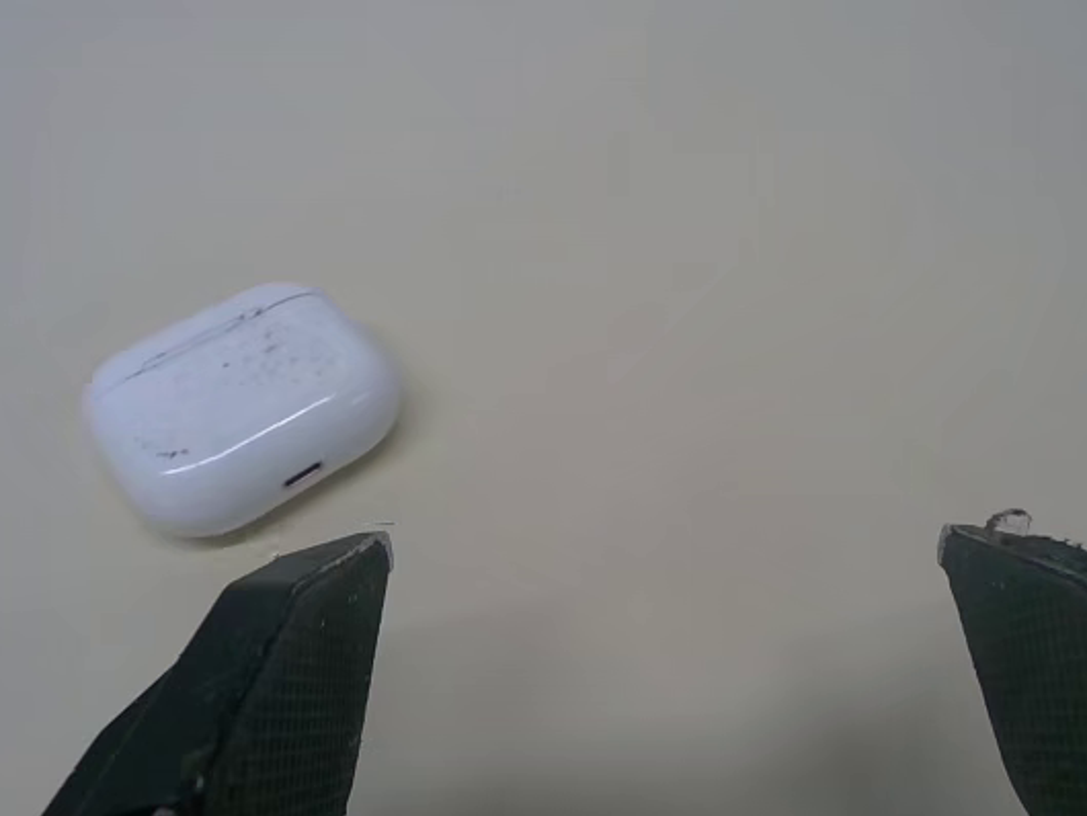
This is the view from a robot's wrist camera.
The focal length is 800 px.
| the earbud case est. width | 1.9 inches |
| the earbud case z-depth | 5.4 inches |
